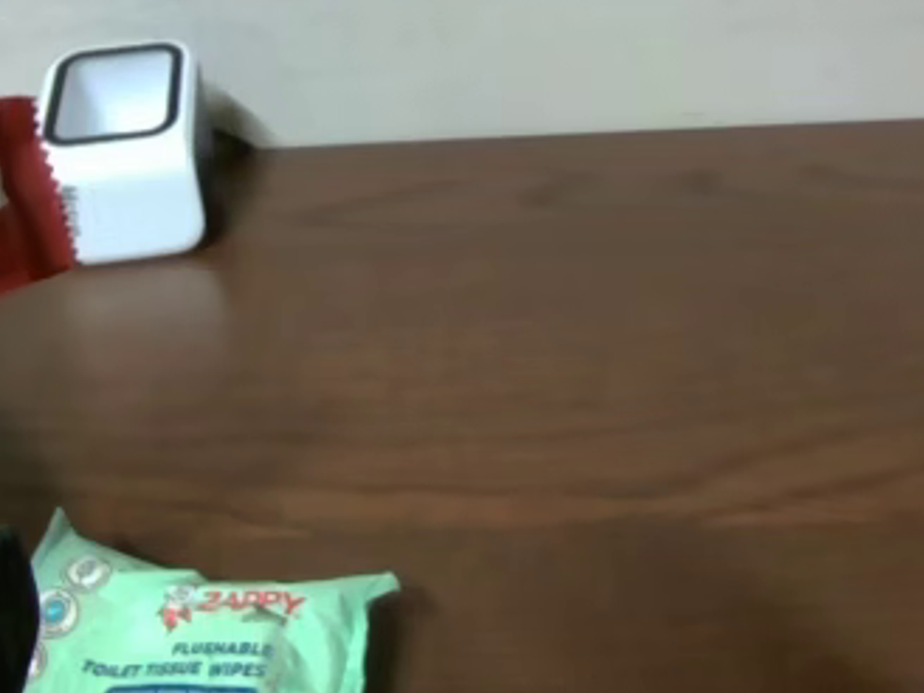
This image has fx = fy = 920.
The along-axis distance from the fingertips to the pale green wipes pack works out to 10.3 cm.
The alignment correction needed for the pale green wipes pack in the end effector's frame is 7.9 cm left and 12.5 cm down.
